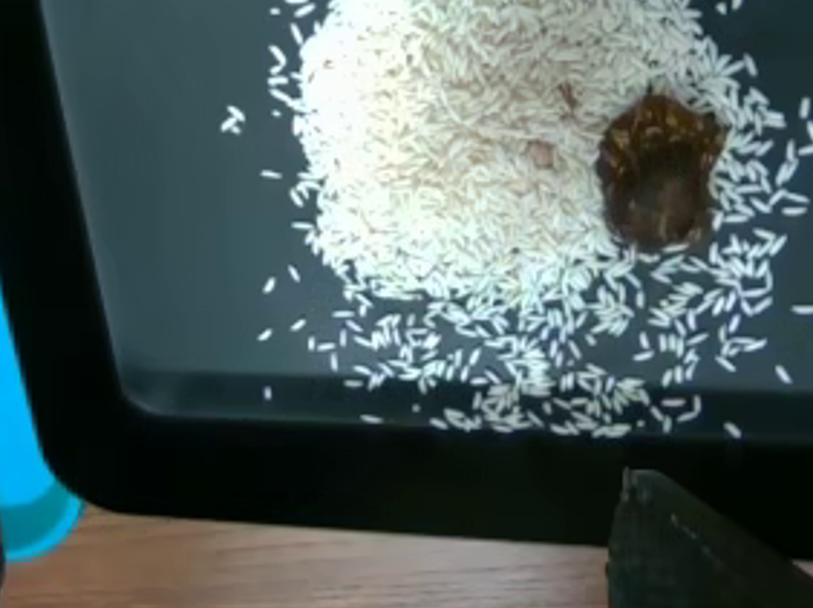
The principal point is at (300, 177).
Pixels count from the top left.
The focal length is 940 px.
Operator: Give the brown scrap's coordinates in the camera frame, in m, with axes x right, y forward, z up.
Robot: (0.094, 0.245, 0.003)
